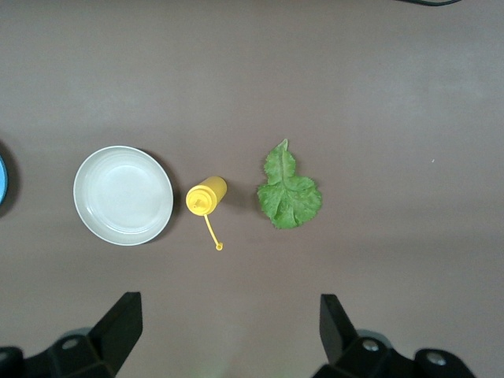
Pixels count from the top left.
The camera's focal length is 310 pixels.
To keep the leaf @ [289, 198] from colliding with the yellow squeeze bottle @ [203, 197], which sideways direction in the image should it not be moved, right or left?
left
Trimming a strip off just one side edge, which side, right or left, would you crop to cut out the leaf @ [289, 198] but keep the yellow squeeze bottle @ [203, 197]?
right
